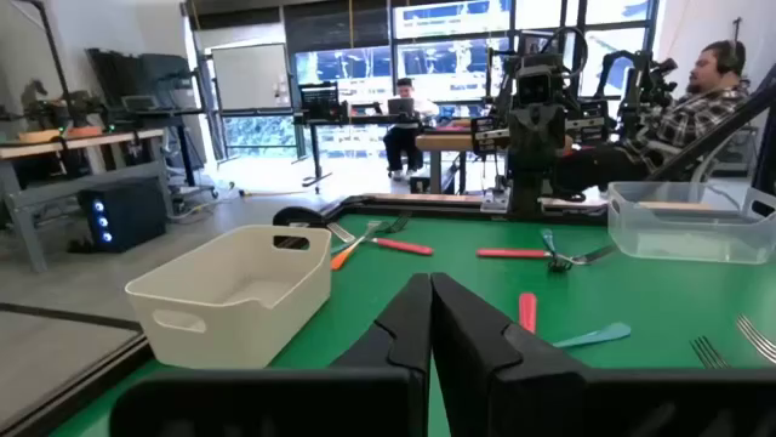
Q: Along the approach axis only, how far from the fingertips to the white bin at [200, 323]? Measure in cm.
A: 20.4cm
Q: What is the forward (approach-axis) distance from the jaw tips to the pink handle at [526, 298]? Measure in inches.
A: 11.9in
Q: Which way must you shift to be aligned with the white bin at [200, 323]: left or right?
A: left
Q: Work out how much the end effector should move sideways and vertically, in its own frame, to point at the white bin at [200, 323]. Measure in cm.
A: 18.4cm to the left / 15.1cm down
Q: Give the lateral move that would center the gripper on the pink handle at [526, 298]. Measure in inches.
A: 5.7in to the right
